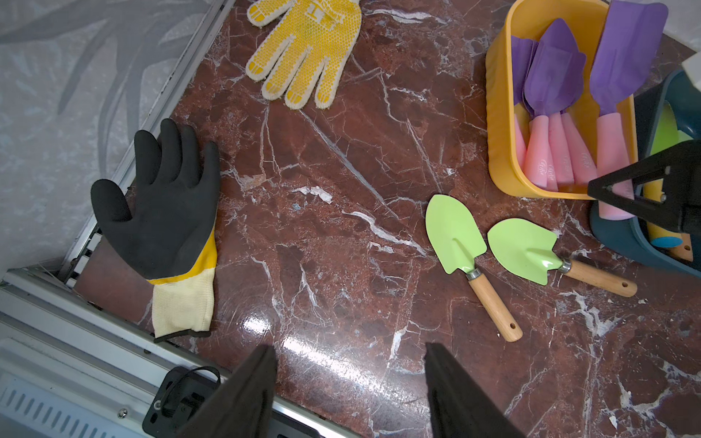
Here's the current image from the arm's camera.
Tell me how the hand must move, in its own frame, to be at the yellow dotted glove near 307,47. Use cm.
Left 5.7 cm, up 13.1 cm, forward 34.2 cm
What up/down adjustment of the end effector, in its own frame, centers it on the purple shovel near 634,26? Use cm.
Up 13.6 cm
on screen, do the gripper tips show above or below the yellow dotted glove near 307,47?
Below
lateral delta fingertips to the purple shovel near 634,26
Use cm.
Right 27.9 cm
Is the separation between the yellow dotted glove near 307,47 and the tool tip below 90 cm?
Yes
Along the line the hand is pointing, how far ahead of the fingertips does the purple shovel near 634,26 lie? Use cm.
23.1 cm
